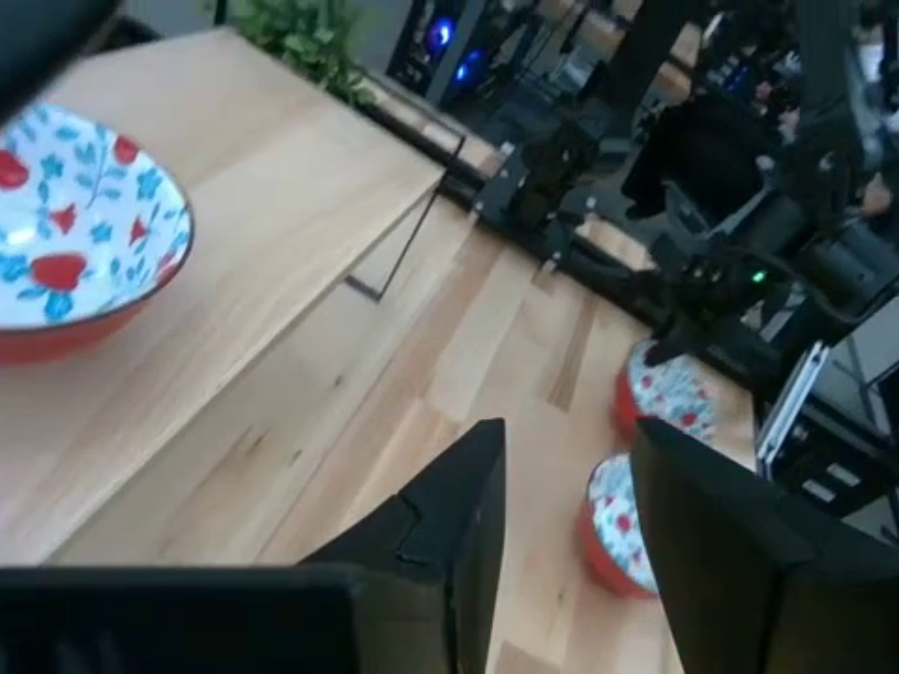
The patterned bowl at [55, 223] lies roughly 0.254 meters from the fingertips.
